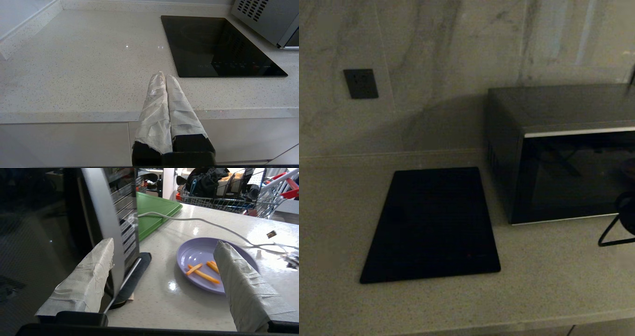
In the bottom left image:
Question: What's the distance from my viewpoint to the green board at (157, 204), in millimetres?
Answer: About 577 millimeters.

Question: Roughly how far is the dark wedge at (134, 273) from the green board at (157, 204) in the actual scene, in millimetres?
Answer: About 336 millimeters.

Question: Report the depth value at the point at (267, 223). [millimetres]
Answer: About 544 millimeters.

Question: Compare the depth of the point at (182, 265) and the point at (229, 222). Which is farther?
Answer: The point at (229, 222).

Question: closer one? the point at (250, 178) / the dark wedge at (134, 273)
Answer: The dark wedge at (134, 273).

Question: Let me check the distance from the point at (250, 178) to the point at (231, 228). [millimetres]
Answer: About 520 millimeters.

